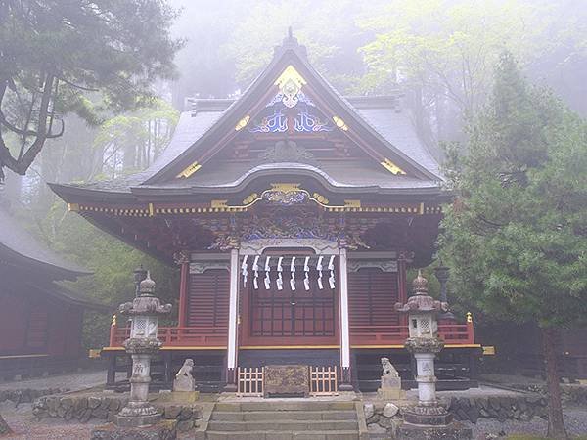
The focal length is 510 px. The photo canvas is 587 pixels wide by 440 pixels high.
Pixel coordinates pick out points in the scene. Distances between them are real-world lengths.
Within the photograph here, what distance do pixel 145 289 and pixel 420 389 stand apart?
513cm

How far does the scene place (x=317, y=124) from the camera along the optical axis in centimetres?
1323

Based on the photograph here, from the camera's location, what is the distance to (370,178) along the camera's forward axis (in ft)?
40.1

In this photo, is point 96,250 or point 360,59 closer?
point 96,250

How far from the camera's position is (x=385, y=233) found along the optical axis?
42.1ft

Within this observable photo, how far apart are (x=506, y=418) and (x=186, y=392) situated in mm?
6447

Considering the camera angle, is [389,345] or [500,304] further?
[389,345]

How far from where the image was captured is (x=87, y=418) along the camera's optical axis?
1036 cm

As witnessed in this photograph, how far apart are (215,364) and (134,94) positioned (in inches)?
265

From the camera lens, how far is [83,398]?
1052cm

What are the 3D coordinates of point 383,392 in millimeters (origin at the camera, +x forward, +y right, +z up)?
(10281, 1804, -3479)

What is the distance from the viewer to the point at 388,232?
12766 mm

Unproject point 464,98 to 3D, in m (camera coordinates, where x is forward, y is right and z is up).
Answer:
(30.02, 10.04, 7.17)

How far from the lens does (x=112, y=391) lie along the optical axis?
456 inches

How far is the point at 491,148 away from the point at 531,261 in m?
2.38

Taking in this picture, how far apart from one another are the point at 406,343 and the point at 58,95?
31.5ft

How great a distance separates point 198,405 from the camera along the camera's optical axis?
9852mm

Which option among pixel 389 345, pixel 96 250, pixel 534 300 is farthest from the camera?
pixel 96 250

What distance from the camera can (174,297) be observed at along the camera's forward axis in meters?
21.0

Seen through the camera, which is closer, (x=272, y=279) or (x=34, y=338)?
(x=272, y=279)

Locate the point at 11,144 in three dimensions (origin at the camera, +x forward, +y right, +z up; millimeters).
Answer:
(34625, -19153, 5145)

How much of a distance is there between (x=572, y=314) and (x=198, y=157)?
29.2 feet

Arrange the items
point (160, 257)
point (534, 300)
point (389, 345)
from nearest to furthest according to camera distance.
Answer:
point (534, 300) < point (389, 345) < point (160, 257)
